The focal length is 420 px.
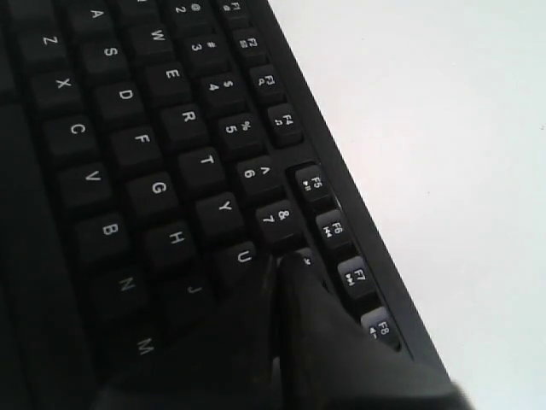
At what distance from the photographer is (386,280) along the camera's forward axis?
157 mm

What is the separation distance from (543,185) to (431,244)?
0.083 m

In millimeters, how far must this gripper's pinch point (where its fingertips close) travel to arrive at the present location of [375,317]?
46

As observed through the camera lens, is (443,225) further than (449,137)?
No

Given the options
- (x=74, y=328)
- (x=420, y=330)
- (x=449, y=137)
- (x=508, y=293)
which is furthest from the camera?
(x=449, y=137)

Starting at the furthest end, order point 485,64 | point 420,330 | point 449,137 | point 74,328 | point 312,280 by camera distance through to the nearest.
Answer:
point 485,64 → point 449,137 → point 420,330 → point 74,328 → point 312,280

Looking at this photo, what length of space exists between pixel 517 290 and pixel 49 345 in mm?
195

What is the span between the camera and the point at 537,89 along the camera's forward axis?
0.253 m

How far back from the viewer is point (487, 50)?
25.3 cm

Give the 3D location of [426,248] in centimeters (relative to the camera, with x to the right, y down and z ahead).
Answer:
(7.0, 2.8, 19.4)

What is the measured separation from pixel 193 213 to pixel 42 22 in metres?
0.092

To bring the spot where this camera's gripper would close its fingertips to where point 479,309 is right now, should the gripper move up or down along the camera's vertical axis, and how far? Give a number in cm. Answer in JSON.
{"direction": "down", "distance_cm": 2.1}

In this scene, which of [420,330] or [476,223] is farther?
[476,223]

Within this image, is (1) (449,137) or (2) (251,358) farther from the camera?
(1) (449,137)

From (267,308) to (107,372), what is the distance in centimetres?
6.7

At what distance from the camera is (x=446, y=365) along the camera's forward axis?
176mm

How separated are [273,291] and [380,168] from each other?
12.4cm

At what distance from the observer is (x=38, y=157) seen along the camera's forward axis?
0.464 feet

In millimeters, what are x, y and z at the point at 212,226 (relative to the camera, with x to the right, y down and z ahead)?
(-21, 14, 146)

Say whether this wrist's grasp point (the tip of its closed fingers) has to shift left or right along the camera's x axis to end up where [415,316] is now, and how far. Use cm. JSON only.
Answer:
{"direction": "right", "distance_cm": 5.1}

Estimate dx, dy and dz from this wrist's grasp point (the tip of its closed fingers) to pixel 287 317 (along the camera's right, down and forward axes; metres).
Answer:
(0.002, -0.007, -0.032)

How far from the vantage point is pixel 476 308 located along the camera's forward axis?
189 millimetres

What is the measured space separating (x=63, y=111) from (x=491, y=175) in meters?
0.201

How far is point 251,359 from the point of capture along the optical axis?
0.064 metres

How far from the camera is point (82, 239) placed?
0.134 meters

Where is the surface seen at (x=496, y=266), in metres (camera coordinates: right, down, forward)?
(0.106, 0.037, 0.200)

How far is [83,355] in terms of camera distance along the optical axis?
123 millimetres
